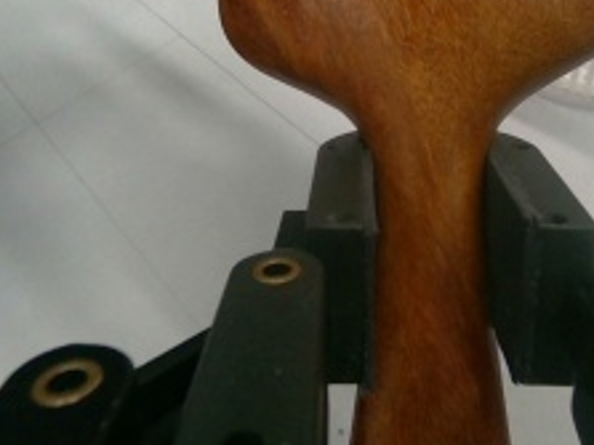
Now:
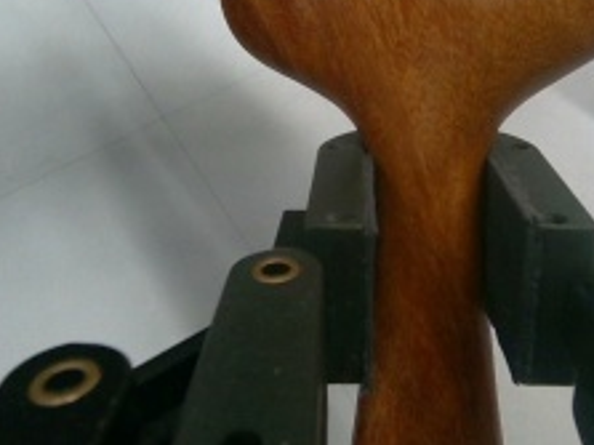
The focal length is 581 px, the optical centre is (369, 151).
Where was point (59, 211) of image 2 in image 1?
out of view
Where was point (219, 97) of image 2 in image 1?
[89, 98]
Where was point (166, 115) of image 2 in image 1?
[39, 122]
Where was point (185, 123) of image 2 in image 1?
[57, 127]
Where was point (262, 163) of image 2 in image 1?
[130, 154]
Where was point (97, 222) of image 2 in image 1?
out of view
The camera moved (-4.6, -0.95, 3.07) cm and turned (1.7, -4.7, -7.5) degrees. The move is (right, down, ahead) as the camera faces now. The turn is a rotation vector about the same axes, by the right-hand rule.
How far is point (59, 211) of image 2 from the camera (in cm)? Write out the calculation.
In image 1: out of view, so can't triangulate
Depth ≈ 25.7 cm
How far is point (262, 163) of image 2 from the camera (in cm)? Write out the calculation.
In image 1: (130, 154)
Lens distortion: small
Corrected for the turn = (130, 154) rotated by (-1.7, 4.7, 7.5) degrees = (184, 144)
Shift in x = 184 − 262 = -78 px
Pixels from centre = 184 − 369 = -185 px
Depth = (focal length × move right − pixels from centre × move ahead) ÷ shift = (581 × (-4.6) − (-185) × 3.07) ÷ (-78) = (-2672.6 − (-567.95)) ÷ (-78) = -2104.65 ÷ (-78) = 27.0 cm
